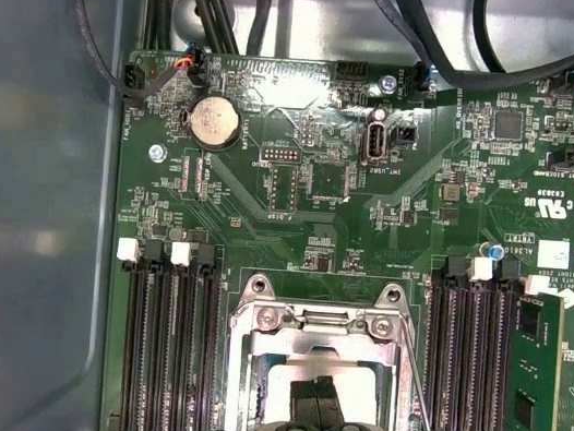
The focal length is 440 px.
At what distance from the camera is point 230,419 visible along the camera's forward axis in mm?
176

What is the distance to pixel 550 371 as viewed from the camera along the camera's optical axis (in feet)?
0.48

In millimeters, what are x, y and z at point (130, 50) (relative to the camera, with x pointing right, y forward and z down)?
(-67, 186, -71)

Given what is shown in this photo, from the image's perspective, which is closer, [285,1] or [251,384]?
[251,384]

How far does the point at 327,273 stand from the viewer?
0.590 feet

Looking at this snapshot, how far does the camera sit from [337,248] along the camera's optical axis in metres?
0.18

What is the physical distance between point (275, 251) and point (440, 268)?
68 mm

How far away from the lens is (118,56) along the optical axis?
0.18 metres

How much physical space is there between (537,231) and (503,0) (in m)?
0.11

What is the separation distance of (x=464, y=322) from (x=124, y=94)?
0.16 meters

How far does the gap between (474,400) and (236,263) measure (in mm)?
112

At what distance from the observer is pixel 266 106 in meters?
0.18

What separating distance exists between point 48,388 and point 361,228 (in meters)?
0.13

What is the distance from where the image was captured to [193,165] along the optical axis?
18.2 cm

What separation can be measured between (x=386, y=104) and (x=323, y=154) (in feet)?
0.11

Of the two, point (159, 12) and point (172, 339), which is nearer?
point (172, 339)

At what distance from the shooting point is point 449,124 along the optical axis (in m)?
0.18

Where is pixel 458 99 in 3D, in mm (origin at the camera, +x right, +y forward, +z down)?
(72, 182, -49)

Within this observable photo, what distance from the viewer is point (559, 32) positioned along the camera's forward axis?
195mm

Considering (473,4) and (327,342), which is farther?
(473,4)

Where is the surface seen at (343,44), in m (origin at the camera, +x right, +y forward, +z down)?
(0.025, 0.197, -0.078)
